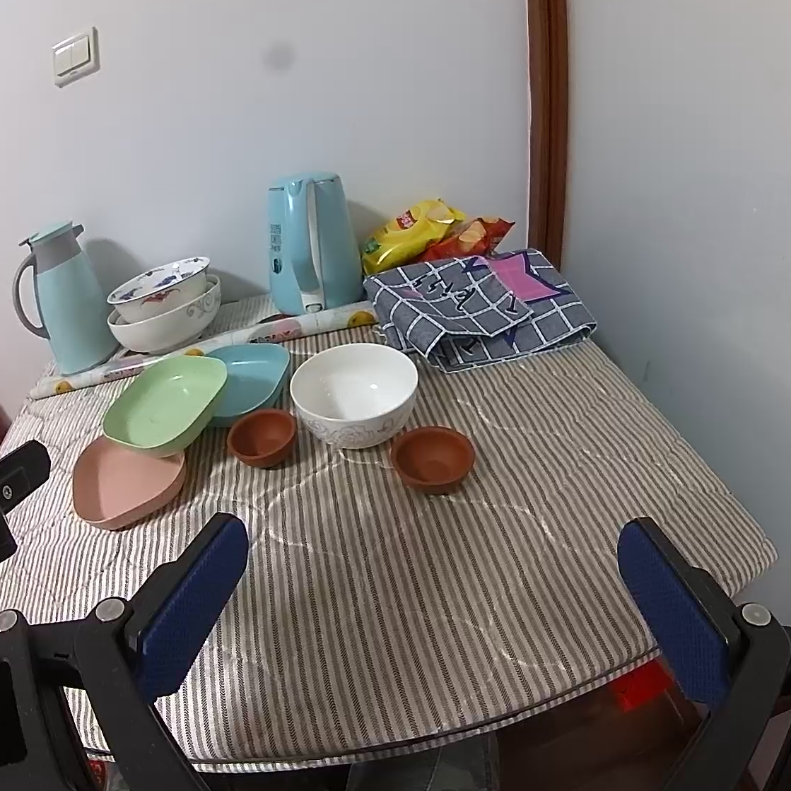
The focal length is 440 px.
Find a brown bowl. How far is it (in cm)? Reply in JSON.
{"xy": [430, 459], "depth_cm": 39.5}
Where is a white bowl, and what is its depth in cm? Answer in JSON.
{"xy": [355, 391], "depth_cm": 45.2}
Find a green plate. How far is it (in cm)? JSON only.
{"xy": [167, 404], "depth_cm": 42.4}
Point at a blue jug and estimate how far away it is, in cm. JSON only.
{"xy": [312, 251], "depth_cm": 52.6}
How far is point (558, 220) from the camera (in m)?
0.761
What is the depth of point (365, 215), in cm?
71.0
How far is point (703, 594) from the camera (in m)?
0.070
